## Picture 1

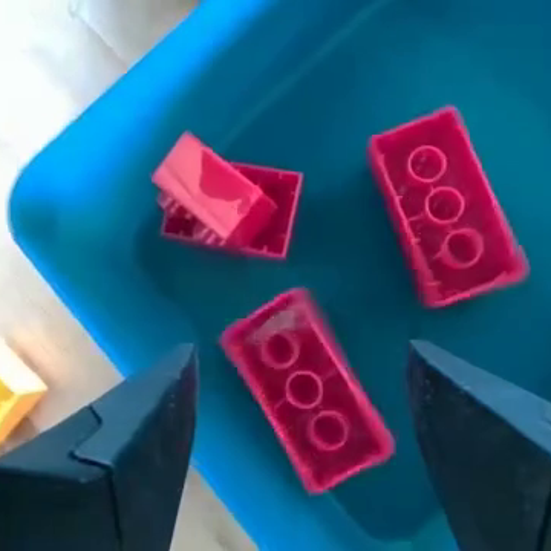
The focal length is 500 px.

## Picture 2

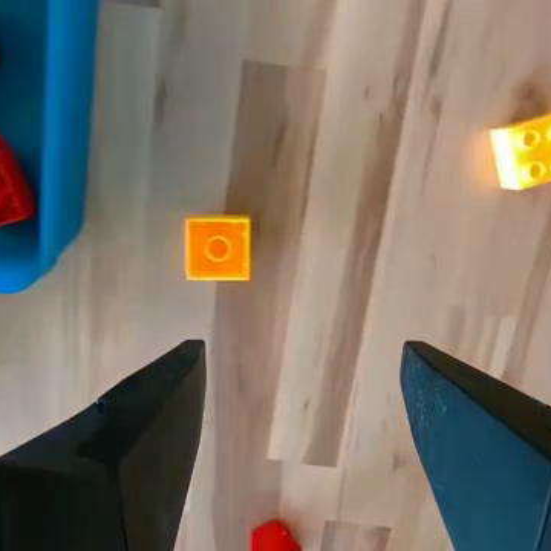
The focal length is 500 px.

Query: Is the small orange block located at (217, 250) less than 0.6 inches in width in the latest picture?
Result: No
